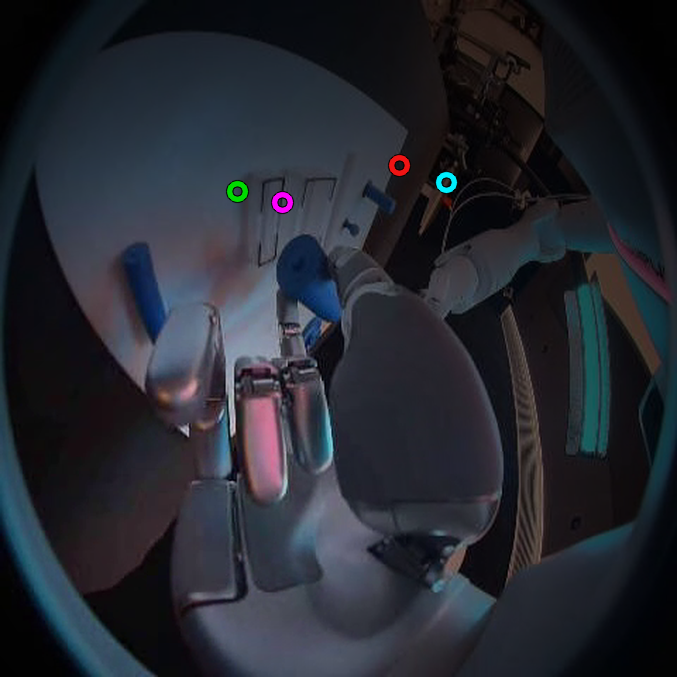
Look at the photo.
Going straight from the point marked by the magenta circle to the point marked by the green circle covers 33mm.
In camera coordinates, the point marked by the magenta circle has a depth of 119mm.
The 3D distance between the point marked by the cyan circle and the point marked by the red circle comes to 1389mm.
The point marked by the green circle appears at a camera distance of 98mm.
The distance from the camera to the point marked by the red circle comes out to 285mm.
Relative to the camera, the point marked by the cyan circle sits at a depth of 1162mm.
